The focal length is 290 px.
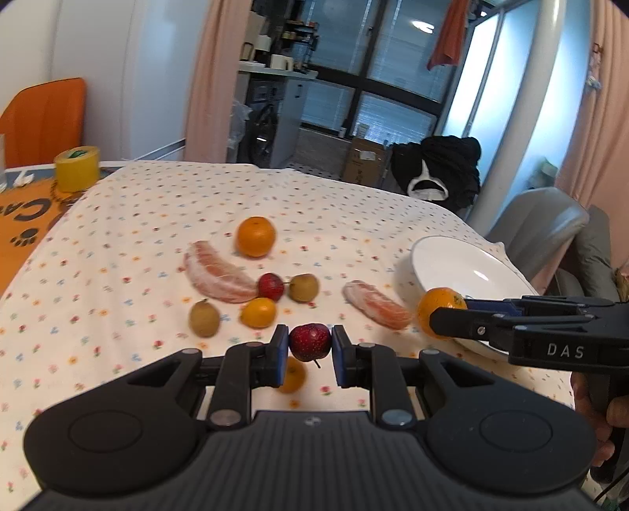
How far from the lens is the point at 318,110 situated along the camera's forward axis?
8.570 ft

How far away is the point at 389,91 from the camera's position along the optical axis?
2338 millimetres

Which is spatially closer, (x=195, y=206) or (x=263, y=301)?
(x=263, y=301)

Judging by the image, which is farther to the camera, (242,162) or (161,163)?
(242,162)

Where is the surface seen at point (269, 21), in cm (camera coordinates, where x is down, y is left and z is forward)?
(-223.5, 39.9, 199.8)

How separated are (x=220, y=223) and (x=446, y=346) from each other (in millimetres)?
286

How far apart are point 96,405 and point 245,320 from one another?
0.572 feet

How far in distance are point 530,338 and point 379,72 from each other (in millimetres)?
2869

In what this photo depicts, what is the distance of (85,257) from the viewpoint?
226 mm

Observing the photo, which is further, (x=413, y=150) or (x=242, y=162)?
(x=242, y=162)

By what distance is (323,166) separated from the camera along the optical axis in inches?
109.66

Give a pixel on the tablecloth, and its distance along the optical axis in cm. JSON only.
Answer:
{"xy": [334, 208], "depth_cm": 43.2}

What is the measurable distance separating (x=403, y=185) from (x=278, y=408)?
1.187m

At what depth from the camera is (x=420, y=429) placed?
0.181ft

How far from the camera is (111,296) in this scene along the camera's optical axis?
0.680ft

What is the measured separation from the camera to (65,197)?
0.309 metres

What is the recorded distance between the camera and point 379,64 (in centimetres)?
222.6

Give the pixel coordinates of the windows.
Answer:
(397, 51)

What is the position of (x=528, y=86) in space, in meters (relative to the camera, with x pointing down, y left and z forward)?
(-0.789, -0.968, 0.856)
